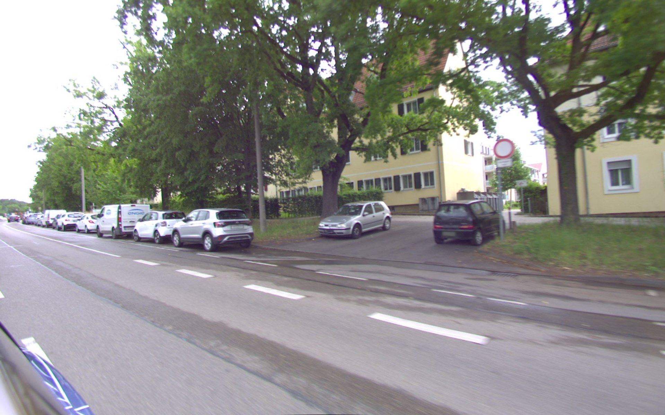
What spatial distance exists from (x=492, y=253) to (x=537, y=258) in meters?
1.40

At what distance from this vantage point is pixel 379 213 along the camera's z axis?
53.2 ft

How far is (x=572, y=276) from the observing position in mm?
6882

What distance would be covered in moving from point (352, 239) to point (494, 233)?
5320mm

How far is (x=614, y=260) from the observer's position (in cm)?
738

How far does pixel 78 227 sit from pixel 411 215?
2592 cm

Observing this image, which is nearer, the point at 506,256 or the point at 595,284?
the point at 595,284

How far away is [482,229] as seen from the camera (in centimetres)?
1088

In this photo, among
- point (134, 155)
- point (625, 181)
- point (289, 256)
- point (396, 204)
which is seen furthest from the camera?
point (396, 204)

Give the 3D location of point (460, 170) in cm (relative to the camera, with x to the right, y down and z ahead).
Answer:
(1119, -292, 2902)

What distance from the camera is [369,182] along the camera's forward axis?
31.1 meters

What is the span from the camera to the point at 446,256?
33.0ft

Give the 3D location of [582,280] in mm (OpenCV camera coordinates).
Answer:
(5014, 1426, 6782)

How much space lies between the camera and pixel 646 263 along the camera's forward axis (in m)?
7.04

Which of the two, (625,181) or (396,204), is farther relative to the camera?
(396,204)

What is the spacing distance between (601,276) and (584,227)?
5.59 meters

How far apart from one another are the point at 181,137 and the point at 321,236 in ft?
35.9

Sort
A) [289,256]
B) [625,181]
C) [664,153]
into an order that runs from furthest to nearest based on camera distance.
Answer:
[625,181] → [664,153] → [289,256]

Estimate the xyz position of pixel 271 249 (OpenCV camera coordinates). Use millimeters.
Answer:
(-2203, 1646, 13531)

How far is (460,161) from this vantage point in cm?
2918

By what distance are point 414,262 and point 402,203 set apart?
1970 centimetres

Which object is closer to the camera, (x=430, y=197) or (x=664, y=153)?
(x=664, y=153)

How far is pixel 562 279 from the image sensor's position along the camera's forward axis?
698 cm
